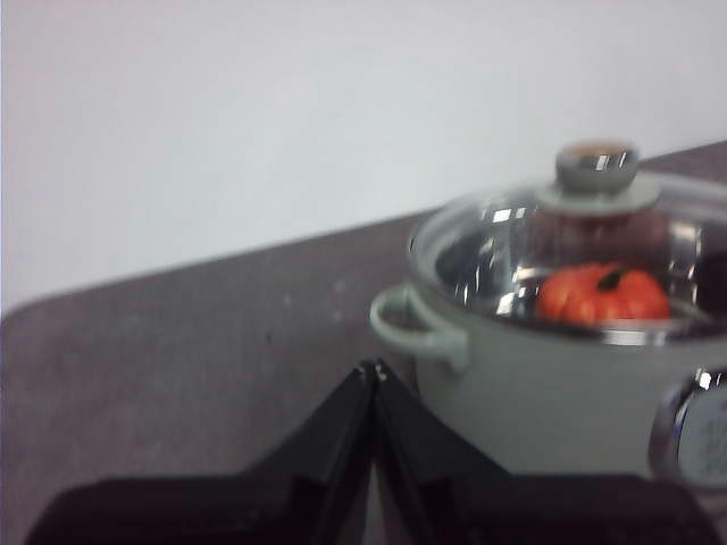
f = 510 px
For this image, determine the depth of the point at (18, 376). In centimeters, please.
Looks like 55.4cm.

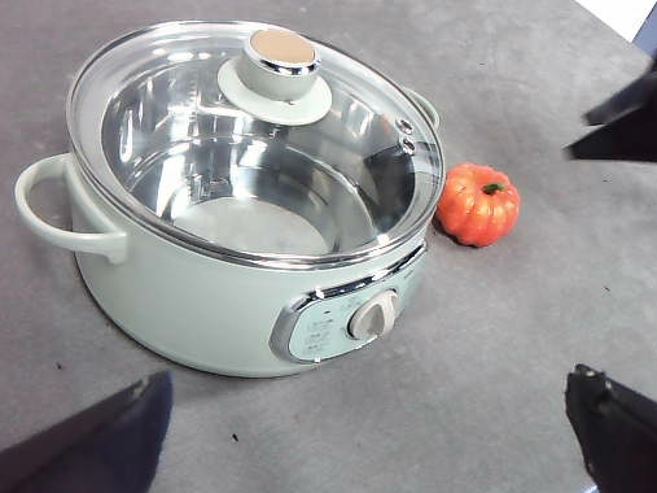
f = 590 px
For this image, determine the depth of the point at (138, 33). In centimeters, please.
Looks like 42.4cm.

